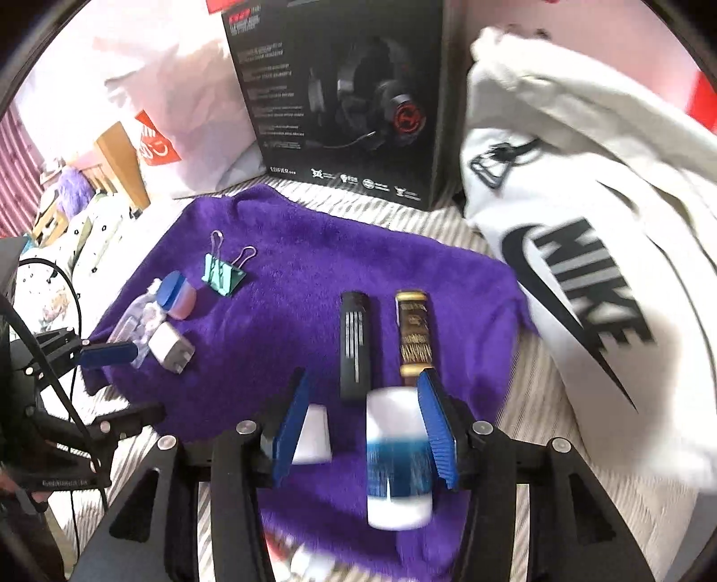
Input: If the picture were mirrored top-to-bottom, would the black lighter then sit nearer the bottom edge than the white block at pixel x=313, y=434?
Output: yes
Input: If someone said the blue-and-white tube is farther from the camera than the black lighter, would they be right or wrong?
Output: wrong
